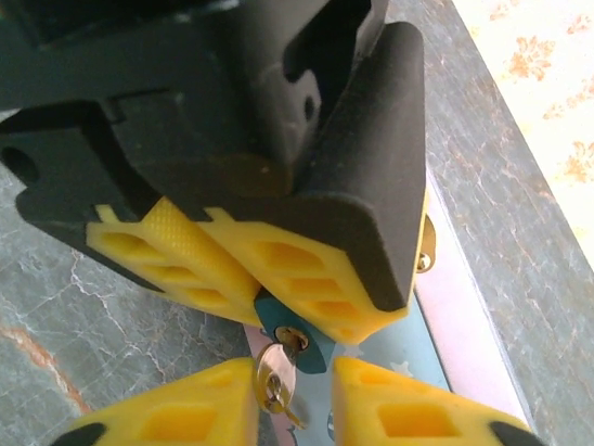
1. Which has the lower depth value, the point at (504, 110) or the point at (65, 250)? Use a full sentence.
Looking at the point at (504, 110) and the point at (65, 250), what sits nearer the lens is the point at (65, 250).
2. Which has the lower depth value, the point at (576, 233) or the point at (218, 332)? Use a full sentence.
Looking at the point at (576, 233) and the point at (218, 332), what sits nearer the lens is the point at (218, 332).
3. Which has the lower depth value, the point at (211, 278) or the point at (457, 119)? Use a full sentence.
Looking at the point at (211, 278) and the point at (457, 119), what sits nearer the lens is the point at (211, 278).
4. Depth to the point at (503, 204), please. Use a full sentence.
Relative to the camera, the point at (503, 204) sits at a depth of 41.3 cm.
